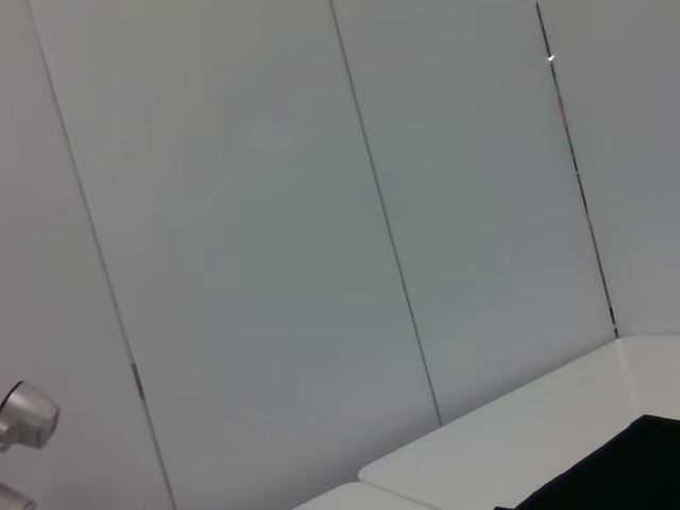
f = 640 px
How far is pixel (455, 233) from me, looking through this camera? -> around 100.9 cm
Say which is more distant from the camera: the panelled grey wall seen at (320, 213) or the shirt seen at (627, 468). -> the panelled grey wall
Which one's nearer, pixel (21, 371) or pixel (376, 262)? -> pixel (21, 371)
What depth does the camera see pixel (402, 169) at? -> around 97.2 cm
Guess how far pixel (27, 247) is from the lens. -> around 74.5 cm
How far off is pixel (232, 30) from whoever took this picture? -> around 86.7 cm
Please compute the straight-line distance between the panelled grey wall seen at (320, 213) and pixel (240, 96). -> around 19.1 cm
